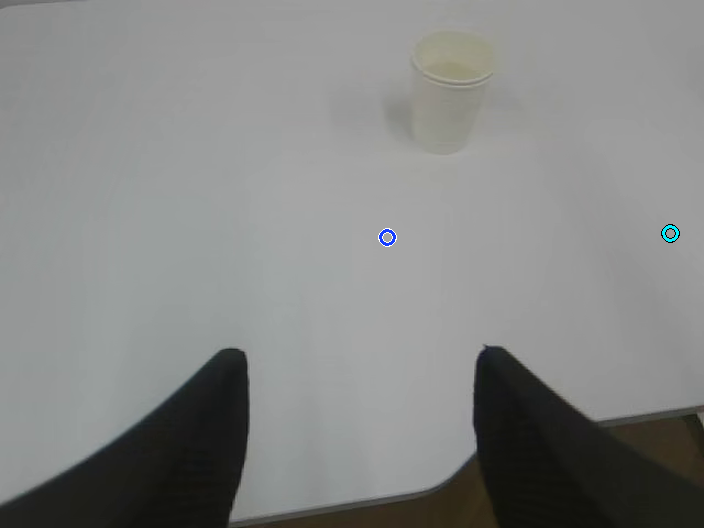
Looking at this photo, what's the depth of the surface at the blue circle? 42.9 cm
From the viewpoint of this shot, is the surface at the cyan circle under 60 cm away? yes
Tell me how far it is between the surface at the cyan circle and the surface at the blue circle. 22.2 cm
